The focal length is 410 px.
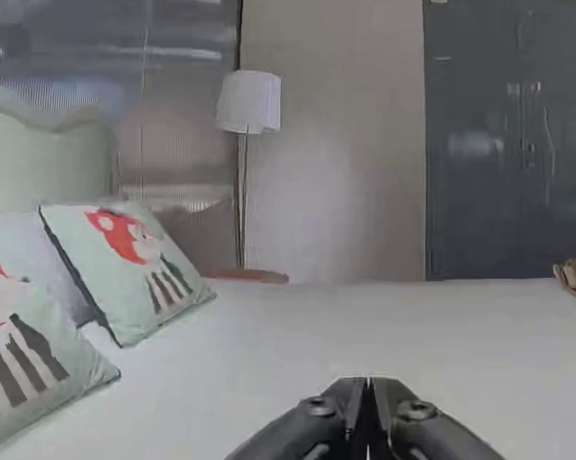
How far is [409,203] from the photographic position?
9.115ft

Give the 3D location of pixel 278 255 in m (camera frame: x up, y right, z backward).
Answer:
(-0.189, -0.072, -3.054)

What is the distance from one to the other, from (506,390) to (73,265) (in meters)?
0.953

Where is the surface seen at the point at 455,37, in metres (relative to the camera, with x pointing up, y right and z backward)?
(1.399, 1.160, -2.539)

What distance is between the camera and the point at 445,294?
3.773ft

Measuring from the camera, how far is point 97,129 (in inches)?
57.02

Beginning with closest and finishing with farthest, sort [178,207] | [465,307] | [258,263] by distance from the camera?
[465,307], [178,207], [258,263]

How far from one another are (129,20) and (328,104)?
1571 mm

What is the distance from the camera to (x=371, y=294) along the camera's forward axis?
3.956ft

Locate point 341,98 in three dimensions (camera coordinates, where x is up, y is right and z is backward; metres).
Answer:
(0.941, 0.359, -2.801)

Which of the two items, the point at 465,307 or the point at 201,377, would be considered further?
the point at 465,307

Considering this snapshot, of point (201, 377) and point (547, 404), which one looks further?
point (201, 377)

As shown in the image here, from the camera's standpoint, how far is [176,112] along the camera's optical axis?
2.165m

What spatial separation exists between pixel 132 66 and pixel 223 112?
0.620 meters

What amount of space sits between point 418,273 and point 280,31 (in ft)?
6.833

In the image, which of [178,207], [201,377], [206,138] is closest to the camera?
[201,377]

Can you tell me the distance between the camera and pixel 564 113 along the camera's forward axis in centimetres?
240.2

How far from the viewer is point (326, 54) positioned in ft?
9.154

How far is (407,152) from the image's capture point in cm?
273.4

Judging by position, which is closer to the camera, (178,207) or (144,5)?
(144,5)

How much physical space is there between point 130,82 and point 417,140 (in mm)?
1902

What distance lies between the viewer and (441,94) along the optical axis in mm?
2625

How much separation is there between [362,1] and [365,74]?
584 mm
